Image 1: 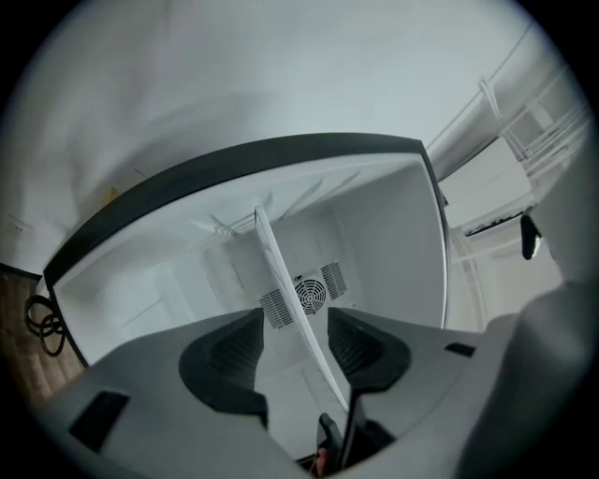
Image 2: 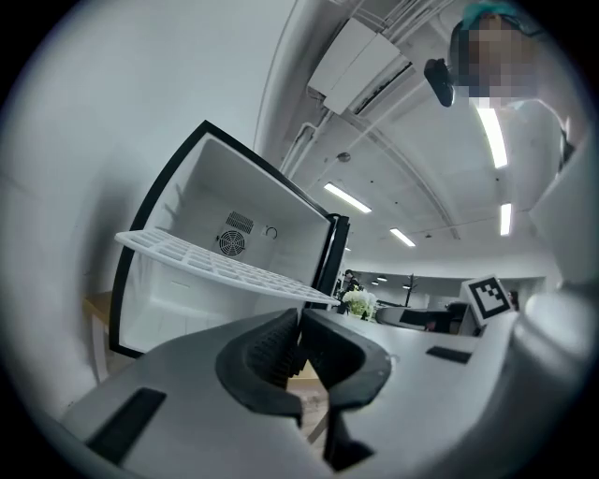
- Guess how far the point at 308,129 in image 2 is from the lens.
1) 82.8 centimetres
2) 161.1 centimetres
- 2
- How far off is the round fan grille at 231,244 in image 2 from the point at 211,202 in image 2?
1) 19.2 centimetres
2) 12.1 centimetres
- 2
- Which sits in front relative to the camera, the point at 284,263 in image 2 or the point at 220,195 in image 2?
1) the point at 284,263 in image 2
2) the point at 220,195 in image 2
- 2
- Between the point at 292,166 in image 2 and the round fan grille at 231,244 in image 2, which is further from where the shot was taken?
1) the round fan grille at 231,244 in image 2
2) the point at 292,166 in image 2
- 2
